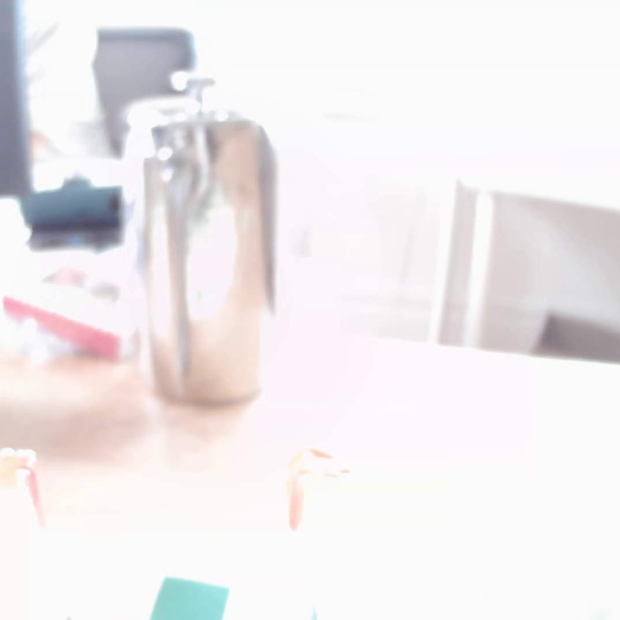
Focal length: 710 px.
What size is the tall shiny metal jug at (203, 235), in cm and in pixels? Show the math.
Physical span ≈ 21.9 cm
Endpoints: (203, 78), (203, 403)
Apparent span = 403 - 78 = 325 px
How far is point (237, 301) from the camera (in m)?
0.456
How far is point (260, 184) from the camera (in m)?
0.439
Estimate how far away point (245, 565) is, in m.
0.345
